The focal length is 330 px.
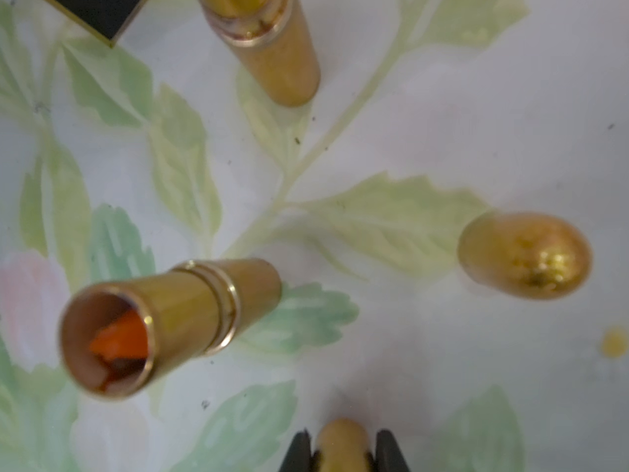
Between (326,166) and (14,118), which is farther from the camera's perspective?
(14,118)

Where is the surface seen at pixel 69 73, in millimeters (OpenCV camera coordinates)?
(-79, -49, 118)

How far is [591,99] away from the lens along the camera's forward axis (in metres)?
0.087

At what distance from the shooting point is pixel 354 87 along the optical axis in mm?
100

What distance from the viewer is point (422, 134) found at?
3.78 inches

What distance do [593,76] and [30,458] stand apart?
21.5 cm

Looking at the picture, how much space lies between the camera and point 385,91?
98mm

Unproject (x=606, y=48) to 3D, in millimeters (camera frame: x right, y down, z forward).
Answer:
(79, -48, 86)

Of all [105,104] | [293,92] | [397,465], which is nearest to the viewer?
[397,465]

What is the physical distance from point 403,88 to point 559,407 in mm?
98

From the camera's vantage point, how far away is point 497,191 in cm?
9.2

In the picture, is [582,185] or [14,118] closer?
[582,185]

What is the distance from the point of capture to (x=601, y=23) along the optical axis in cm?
8.7

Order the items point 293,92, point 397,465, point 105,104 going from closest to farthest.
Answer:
point 397,465 → point 293,92 → point 105,104

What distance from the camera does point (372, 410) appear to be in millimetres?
99

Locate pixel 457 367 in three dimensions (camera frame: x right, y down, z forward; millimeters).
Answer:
(43, 37, 94)

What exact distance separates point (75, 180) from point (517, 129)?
0.139 metres

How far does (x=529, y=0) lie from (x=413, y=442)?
0.123 metres

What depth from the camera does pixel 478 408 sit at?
0.093m

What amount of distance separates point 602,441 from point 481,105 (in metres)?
0.097

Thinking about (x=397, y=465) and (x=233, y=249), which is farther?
(x=233, y=249)

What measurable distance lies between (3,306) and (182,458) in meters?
0.081

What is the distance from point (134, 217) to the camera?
4.50 inches
